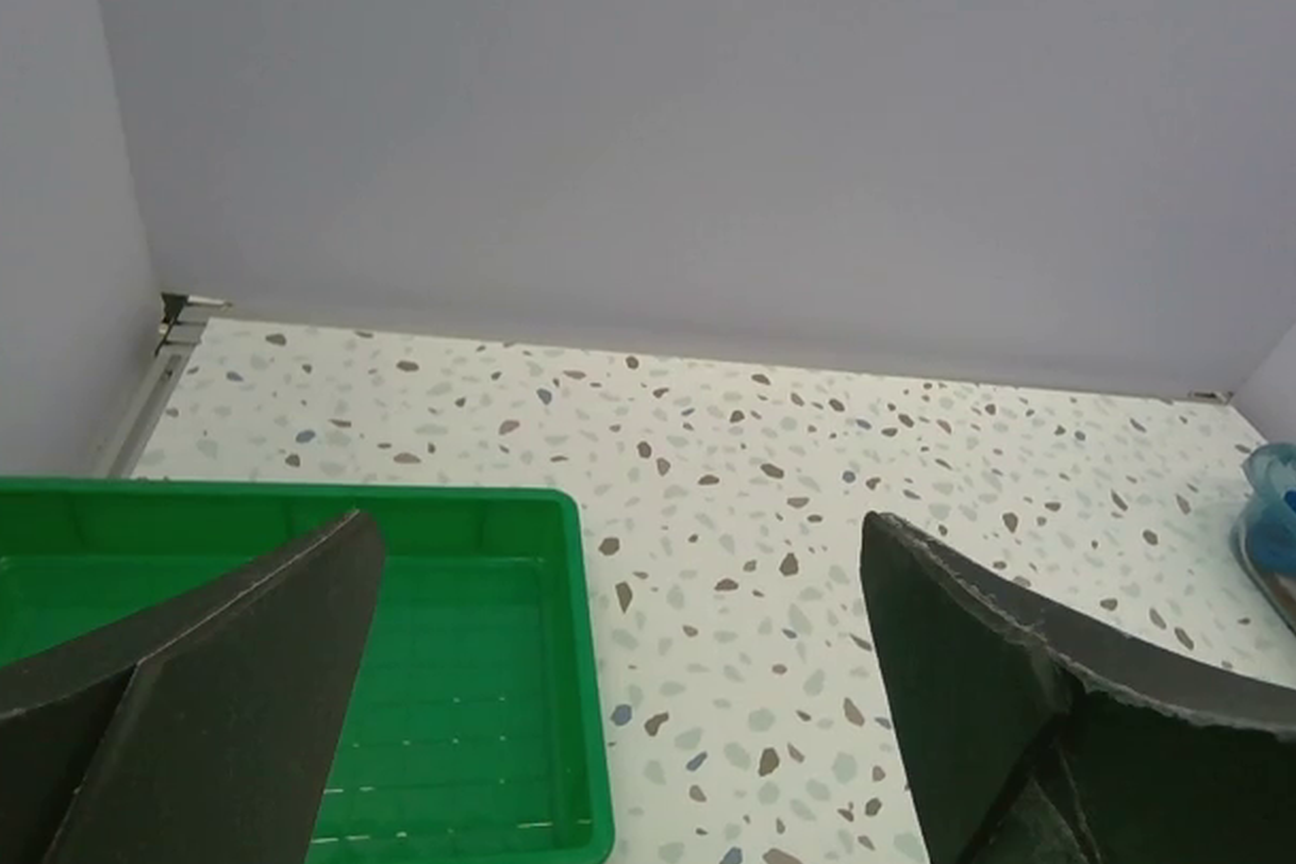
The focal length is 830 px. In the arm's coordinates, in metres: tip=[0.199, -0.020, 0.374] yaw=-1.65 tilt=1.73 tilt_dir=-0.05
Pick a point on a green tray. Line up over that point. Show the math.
Green tray: at (467, 784)
Where the gripper would land: below the image
Gap right in the image ≈ -0.030 m
Gap up in the image ≈ 0.124 m
Image right, in the arm's axes = (cos(yaw), sin(yaw)) = (cos(-1.65), sin(-1.65)) = (-0.079, -0.997)
Image up, in the arm's axes = (-sin(yaw), cos(yaw)) = (0.997, -0.079)
Move = gap right × image right + gap up × image up = -0.030 × (-0.079, -0.997) + 0.124 × (0.997, -0.079) = (0.126, 0.020) m
Target = tip + move = (0.199, -0.020) + (0.126, 0.020) = (0.325, 0.000) m
Length of the move = √(0.126² + 0.020²) = 0.128 m
Lined up to begin with (within 0.02 m)? 0.128 ≥ 0.02, so no
